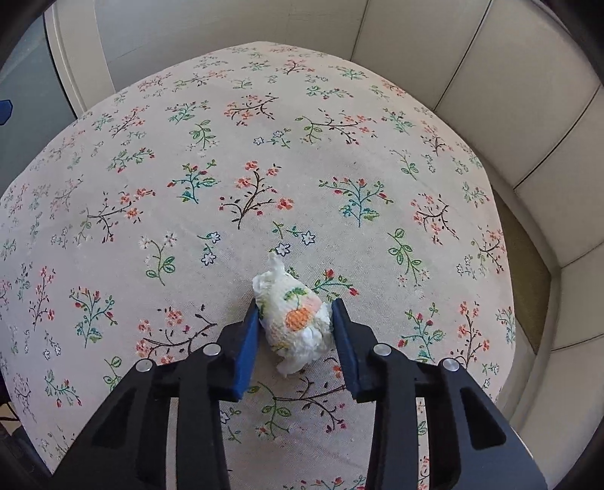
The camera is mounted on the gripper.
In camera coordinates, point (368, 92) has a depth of 230 mm.
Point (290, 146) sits 184 mm from the camera.
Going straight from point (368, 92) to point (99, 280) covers 332 mm.
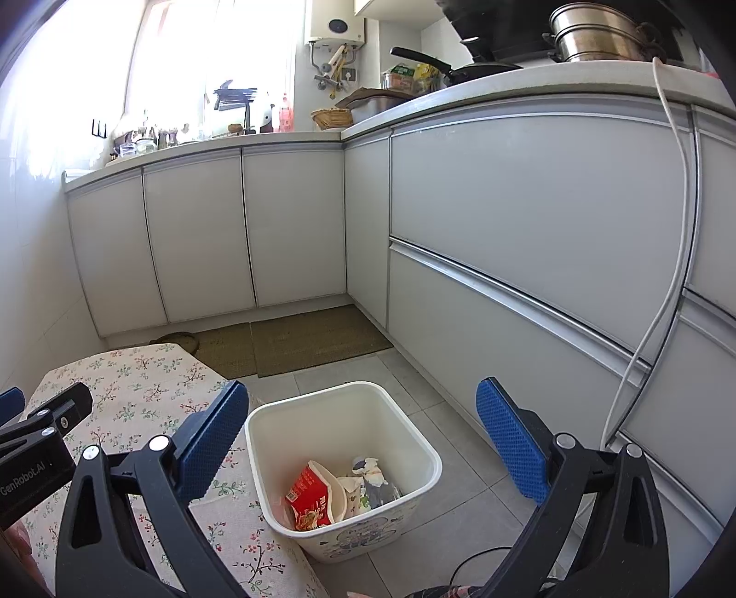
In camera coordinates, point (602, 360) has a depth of 279 mm.
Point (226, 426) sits 85 mm from the camera.
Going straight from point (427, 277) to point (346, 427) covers 393 mm.
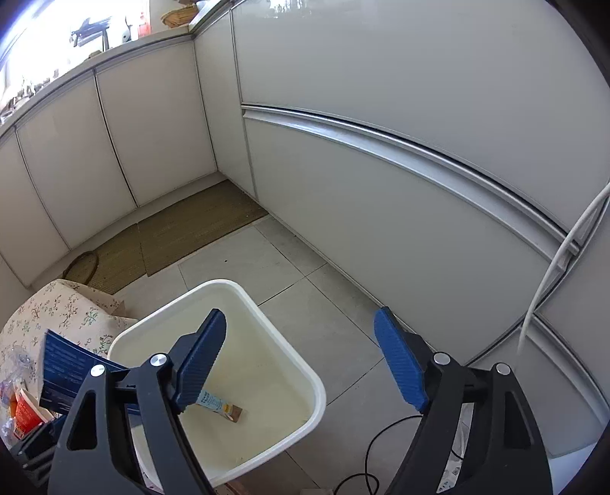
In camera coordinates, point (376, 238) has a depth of 379 mm.
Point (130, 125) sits 612 mm from the camera.
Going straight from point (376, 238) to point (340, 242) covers 108 mm.
